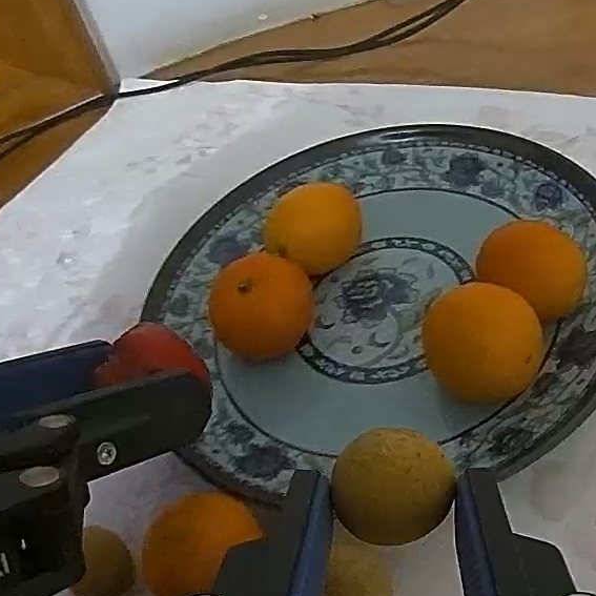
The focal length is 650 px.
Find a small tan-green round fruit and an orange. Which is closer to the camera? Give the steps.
Small tan-green round fruit: pixel (392, 477), depth ≈ 11.3 cm
Orange: pixel (486, 344), depth ≈ 17.6 cm
Compare the depths: 11.3 < 17.6
Closer to the camera: small tan-green round fruit
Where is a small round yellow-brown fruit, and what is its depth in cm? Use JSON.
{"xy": [356, 577], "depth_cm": 14.7}
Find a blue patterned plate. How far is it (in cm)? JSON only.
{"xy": [433, 187], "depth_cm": 26.3}
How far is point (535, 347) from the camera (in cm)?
17.8
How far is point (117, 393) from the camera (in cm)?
13.3
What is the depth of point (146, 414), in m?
0.138
